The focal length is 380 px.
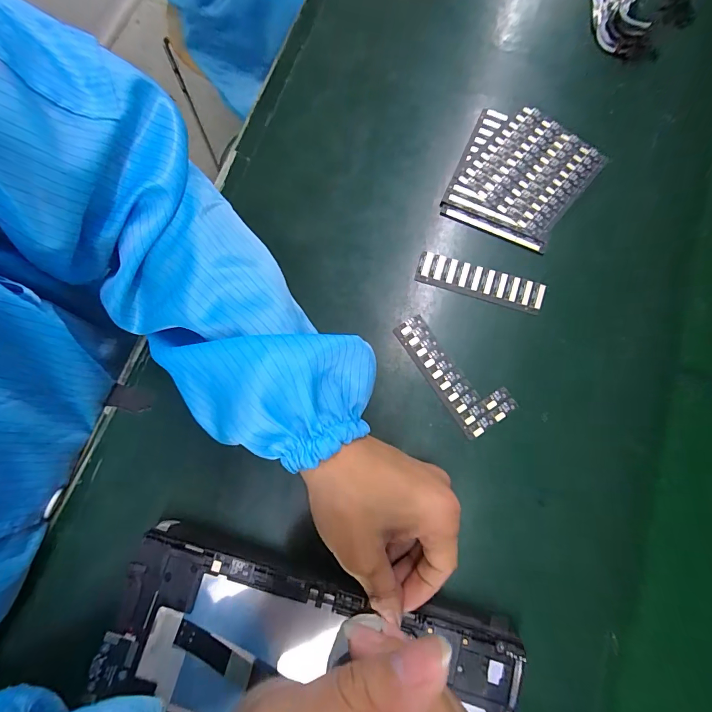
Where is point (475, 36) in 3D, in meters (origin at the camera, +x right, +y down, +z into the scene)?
(0.115, -0.309, 0.367)

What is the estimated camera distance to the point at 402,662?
0.114m

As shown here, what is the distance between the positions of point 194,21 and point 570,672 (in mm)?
861

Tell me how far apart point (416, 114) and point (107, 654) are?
0.455m

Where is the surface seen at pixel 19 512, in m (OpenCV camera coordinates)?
(-0.198, 0.092, 0.223)

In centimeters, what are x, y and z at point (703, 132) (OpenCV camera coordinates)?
(31.5, -20.2, 34.4)

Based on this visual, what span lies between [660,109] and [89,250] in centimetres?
48.0

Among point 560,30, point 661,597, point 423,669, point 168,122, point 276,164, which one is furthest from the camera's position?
point 560,30

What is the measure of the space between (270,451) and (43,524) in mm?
177

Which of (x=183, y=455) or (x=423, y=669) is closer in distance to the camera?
(x=423, y=669)

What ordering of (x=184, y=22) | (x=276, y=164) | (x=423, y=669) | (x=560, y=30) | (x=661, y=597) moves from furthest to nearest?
(x=184, y=22)
(x=560, y=30)
(x=276, y=164)
(x=661, y=597)
(x=423, y=669)

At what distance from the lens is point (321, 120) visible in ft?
1.119

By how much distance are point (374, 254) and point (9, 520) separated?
0.291 meters

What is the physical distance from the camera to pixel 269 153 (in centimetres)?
32.9

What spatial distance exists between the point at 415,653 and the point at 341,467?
97mm

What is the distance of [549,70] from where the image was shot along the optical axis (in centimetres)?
34.8

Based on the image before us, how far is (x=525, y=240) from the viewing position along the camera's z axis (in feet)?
1.012

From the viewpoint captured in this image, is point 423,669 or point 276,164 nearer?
point 423,669

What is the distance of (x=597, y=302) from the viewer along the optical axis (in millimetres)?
304

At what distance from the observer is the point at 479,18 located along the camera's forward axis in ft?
1.229

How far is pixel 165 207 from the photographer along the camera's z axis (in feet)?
0.747

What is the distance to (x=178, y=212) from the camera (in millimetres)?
230
